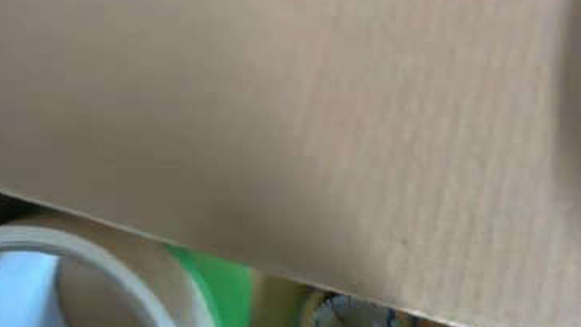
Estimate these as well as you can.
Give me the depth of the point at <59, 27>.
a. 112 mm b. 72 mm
a. 112 mm
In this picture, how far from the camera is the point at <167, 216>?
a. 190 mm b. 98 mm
b. 98 mm
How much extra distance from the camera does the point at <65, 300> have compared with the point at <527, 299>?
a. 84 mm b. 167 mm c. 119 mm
c. 119 mm
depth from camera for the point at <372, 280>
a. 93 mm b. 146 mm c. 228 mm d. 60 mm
a. 93 mm
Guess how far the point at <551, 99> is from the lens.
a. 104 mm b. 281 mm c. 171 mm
a. 104 mm
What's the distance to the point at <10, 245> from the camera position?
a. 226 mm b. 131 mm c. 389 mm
b. 131 mm
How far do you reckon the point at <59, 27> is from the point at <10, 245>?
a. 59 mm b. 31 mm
a. 59 mm
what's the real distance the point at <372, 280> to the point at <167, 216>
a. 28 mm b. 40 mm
b. 40 mm
